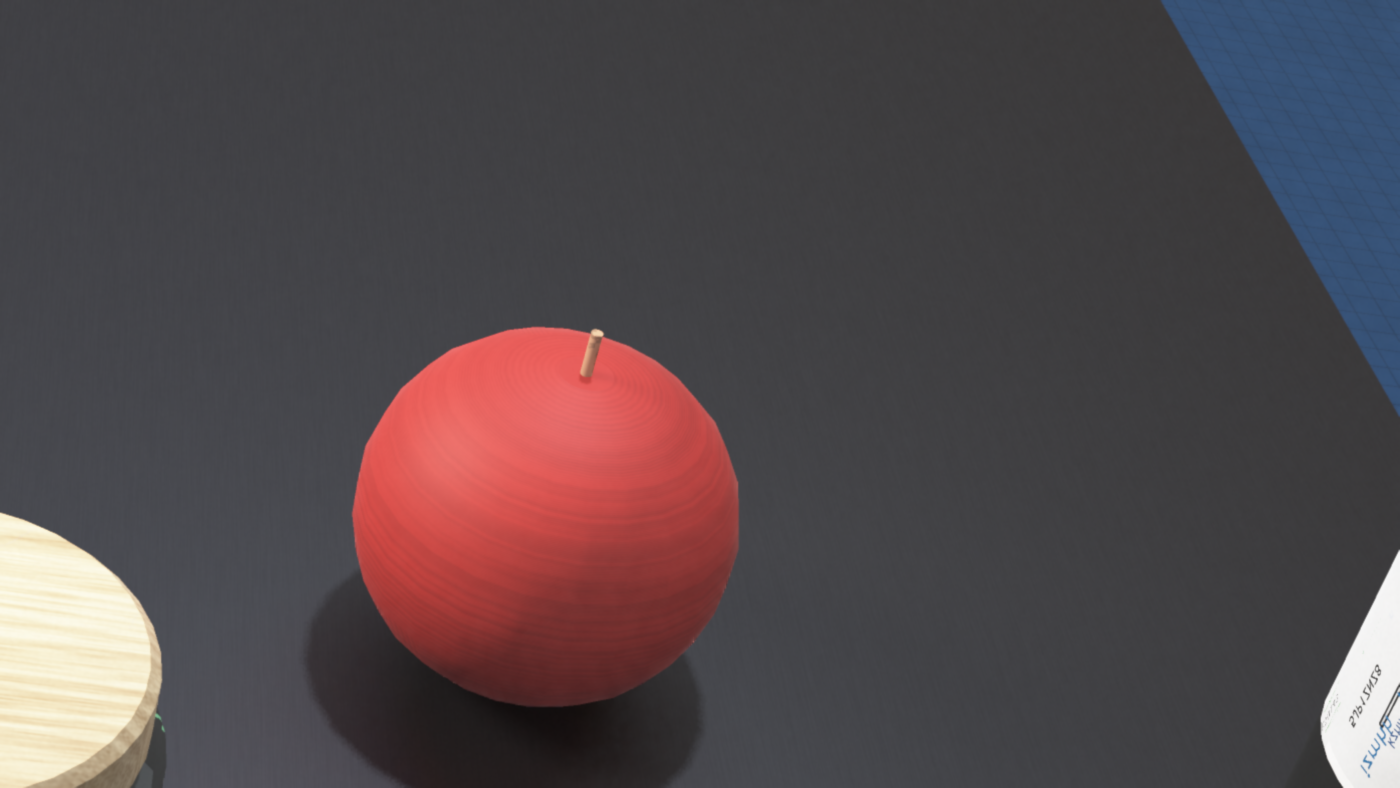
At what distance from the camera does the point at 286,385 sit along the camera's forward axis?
2.209ft

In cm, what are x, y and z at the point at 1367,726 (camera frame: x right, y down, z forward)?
(13.7, 6.8, 57.3)

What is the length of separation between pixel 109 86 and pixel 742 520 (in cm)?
22.6

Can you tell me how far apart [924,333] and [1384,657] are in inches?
8.74

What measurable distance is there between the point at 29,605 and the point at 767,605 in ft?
0.781

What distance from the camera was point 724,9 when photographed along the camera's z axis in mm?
898

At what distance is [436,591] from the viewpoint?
561mm

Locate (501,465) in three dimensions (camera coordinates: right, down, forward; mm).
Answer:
(-39, 14, 556)

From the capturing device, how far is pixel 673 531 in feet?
1.848

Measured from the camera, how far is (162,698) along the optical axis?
57.4cm

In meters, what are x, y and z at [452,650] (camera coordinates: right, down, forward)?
(-0.050, 0.052, 0.568)

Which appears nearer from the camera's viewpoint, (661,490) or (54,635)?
(54,635)

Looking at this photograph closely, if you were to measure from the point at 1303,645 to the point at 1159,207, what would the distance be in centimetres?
20.9

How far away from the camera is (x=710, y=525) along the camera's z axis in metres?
0.572

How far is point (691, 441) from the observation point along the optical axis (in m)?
0.574

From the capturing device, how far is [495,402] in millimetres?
564

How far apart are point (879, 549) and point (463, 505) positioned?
0.502ft

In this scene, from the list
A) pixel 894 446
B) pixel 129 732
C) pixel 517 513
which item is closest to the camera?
pixel 129 732

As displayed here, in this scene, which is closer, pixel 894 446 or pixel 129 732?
pixel 129 732

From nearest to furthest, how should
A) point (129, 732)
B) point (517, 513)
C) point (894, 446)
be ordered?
1. point (129, 732)
2. point (517, 513)
3. point (894, 446)

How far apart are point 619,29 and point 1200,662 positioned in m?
0.302

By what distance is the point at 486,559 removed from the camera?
55.4 cm
